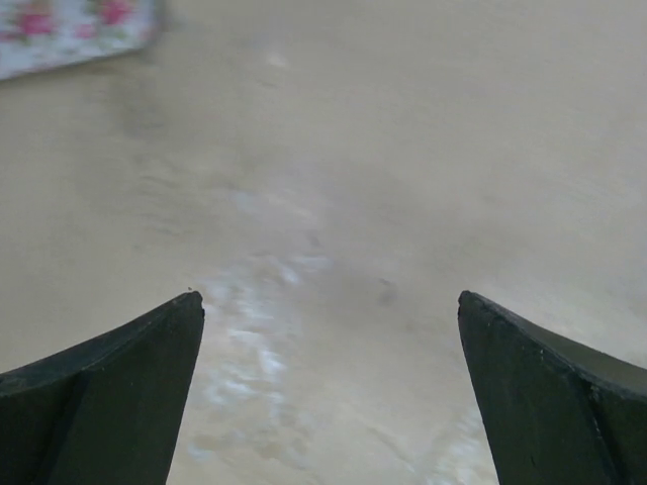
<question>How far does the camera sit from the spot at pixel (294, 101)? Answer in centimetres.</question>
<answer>35.5</answer>
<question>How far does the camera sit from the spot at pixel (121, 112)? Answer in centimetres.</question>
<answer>39.3</answer>
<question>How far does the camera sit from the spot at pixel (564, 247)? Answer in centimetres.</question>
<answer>30.3</answer>
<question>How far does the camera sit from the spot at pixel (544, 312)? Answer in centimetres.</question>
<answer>30.4</answer>
